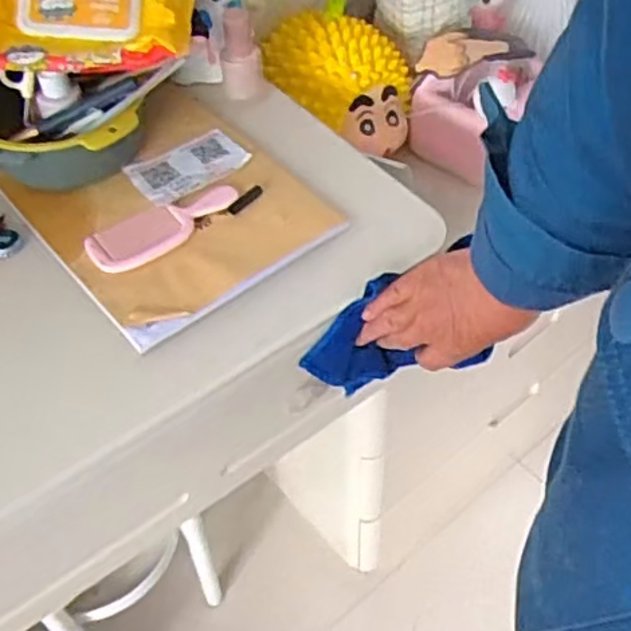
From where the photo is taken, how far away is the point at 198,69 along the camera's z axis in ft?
2.557

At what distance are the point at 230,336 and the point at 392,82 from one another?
1.429ft

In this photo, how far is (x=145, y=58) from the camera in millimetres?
625

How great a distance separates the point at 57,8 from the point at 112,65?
7.3 centimetres

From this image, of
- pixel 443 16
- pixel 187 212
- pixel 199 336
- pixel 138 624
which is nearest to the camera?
pixel 199 336

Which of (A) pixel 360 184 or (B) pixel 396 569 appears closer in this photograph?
(A) pixel 360 184

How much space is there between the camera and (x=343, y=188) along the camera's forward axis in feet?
2.216

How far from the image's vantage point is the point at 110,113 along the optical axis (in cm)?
64.9

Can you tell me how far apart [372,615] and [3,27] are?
942 mm

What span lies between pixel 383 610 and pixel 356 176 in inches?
29.74

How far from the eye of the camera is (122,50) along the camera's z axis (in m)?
0.617

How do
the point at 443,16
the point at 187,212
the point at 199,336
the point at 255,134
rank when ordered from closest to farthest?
the point at 199,336, the point at 187,212, the point at 255,134, the point at 443,16

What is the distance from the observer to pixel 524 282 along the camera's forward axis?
0.478 meters

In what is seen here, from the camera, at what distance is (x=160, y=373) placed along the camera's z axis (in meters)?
0.573

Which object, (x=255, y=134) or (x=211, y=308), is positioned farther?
(x=255, y=134)

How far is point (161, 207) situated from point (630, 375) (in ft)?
1.774

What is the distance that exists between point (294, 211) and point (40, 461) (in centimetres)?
28.1

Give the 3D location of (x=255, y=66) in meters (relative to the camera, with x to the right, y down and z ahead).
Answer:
(-0.056, -0.235, 0.731)

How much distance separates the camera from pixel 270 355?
0.587 metres

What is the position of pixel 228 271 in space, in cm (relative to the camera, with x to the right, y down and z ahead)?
(-6.9, -3.5, 62.0)

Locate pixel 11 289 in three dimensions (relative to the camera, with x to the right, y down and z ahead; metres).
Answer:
(-0.246, -0.021, 0.630)

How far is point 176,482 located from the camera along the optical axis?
2.050 feet

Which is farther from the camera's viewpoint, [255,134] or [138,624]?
[138,624]
